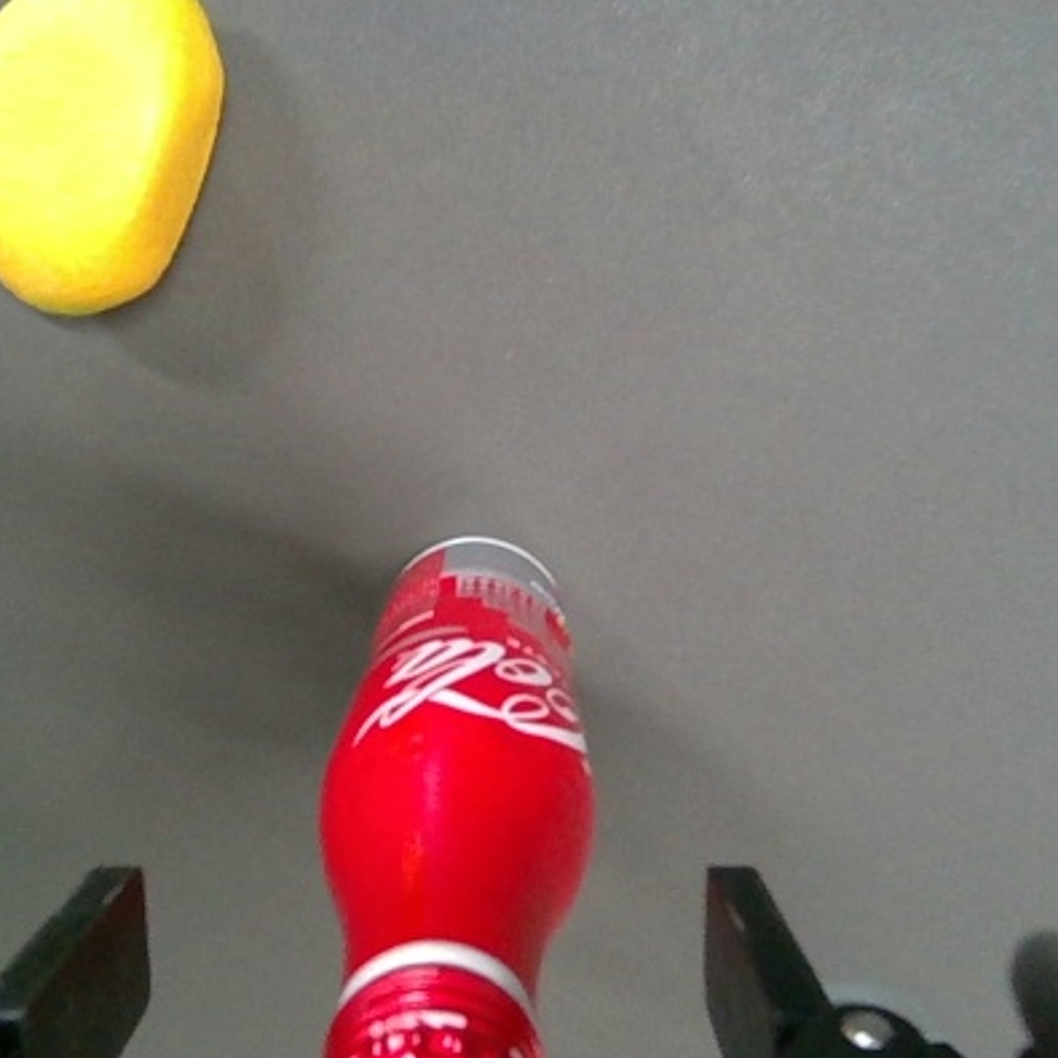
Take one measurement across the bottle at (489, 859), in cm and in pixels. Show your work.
True span ≈ 3.7 cm
Opposite edges: (326, 856), (586, 862)
Span in pixels = √((586 - 326)² + (862 - 856)²) = 260 px
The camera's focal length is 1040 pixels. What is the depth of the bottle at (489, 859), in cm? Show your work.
Depth = focal length × true span / span in pixels = 1040 × 3.7 / 260 = 14.8 cm
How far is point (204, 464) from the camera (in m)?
0.271
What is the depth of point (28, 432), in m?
0.270
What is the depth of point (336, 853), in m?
0.146
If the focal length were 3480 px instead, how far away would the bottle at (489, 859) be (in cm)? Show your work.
Depth = focal length × true span / span in pixels = 3480 × 3.7 / 260 = 49.5 cm
